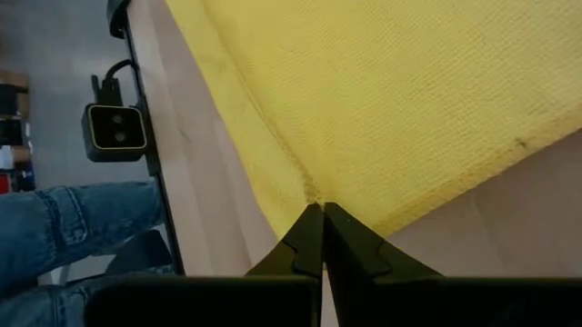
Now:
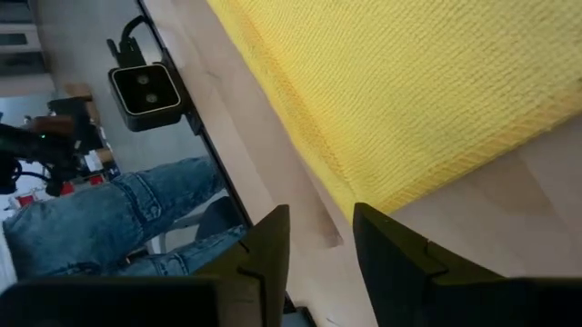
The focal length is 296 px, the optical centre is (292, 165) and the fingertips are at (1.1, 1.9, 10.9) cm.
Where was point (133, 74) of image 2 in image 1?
[109, 112]
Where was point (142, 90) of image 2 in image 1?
[113, 128]
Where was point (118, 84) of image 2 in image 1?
[93, 118]
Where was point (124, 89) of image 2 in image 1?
[96, 124]
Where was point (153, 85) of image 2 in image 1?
[124, 126]
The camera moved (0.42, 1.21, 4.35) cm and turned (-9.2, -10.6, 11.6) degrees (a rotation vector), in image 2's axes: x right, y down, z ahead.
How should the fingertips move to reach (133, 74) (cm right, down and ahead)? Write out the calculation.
Match in image 1: (109, 112)
Lens distortion: small
Corrected for the turn = (109, 112) rotated by (9.2, 10.6, -11.6) degrees = (162, 100)
Parallax in x = 162 - 133 = 29 px
Pixels from centre = 162 - 292 = -130 px
Depth = (focal length × move right - pixels from centre × move ahead) / parallax = (296 × 0.42 - (-130) × 4.35) / 29 = (124.32 - (-565.5)) / 29 = 689.82 / 29 = 23.8 cm
Right of the camera = (x - centre x) × depth / focal length = (133 - 292) × 23.8 / 296 = -12.8 cm
Down from the camera = (y - centre y) × depth / focal length = (74 - 165) × 23.8 / 296 = -7.3 cm
Offset = (right, down, depth) - fingertips = (-12.8, -7.3, 23.8) - (1.1, 1.9, 10.9) = (-13.9, -9.2, 12.9) cm
Would the fingertips close on that exact spot? no
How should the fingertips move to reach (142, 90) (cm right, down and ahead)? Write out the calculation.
Match in image 1: (113, 128)
Lens distortion: small
Corrected for the turn = (113, 128) rotated by (9.2, 10.6, -11.6) degrees = (170, 114)
Parallax in x = 170 - 142 = 28 px
Pixels from centre = 170 - 292 = -122 px
Depth = (focal length × move right - pixels from centre × move ahead) / parallax = (296 × 0.42 - (-122) × 4.35) / 28 = (124.32 - (-530.7)) / 28 = 655.02 / 28 = 23.4 cm
Right of the camera ≈ -12.0 cm
Down from the camera ≈ -6.0 cm
Offset = (right, down, depth) - fingertips = (-12.0, -6.0, 23.4) - (1.1, 1.9, 10.9) = (-13.1, -7.9, 12.5) cm
Would the fingertips close on that exact spot? no
